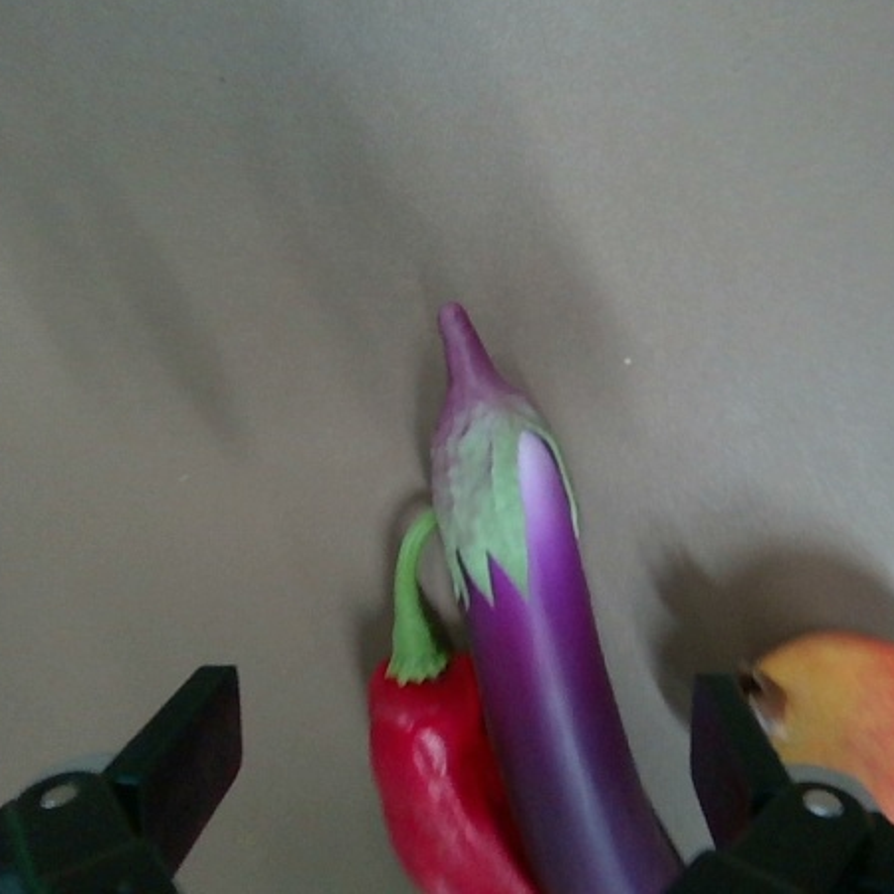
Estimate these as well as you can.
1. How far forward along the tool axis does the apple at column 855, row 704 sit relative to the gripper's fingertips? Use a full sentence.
Along the tool axis, the apple at column 855, row 704 sits beyond the tool tip by 3.5 cm.
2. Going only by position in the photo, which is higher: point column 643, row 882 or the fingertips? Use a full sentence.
The fingertips are higher in the photo.
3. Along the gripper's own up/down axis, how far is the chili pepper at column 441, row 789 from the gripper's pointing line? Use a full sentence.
Aligning the fingers with the chili pepper at column 441, row 789, as seen in the wrist camera, takes a vertical move of 4.2 cm down.
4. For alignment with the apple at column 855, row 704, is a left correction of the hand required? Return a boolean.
False
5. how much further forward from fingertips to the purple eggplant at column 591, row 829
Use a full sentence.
In the gripper's forward direction, the gap from the tips to the purple eggplant at column 591, row 829 measures 2.7 cm.
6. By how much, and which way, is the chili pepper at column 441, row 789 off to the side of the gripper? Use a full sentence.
The left-right offset of the chili pepper at column 441, row 789 with respect to the end effector is 1.0 cm to the left.
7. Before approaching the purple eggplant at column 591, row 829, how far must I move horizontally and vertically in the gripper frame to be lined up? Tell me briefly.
It's 3.0 cm to the right and 4.3 cm down.
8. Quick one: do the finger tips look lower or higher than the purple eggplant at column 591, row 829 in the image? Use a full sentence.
The finger tips are higher in the image.
